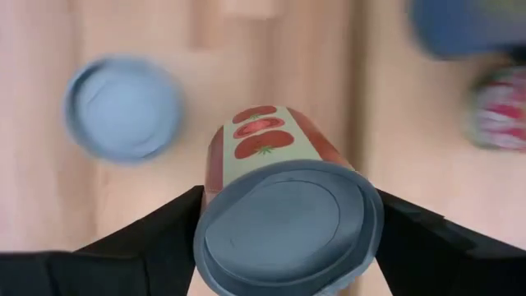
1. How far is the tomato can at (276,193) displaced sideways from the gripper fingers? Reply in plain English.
The lateral offset of the tomato can at (276,193) from the gripper fingertips is 6 mm left.
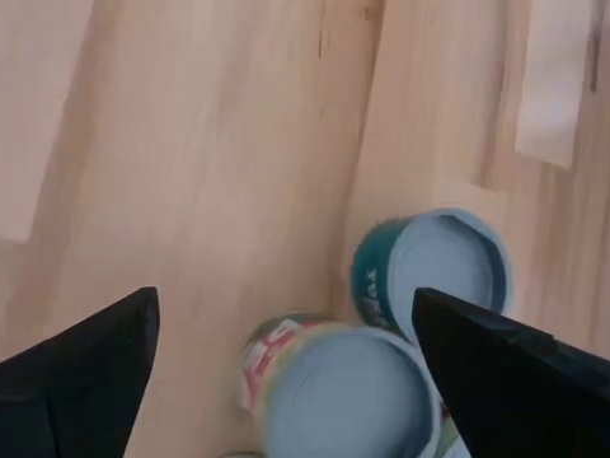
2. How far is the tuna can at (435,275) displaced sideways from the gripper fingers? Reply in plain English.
The lateral offset of the tuna can at (435,275) from the gripper fingertips is 71 mm right.
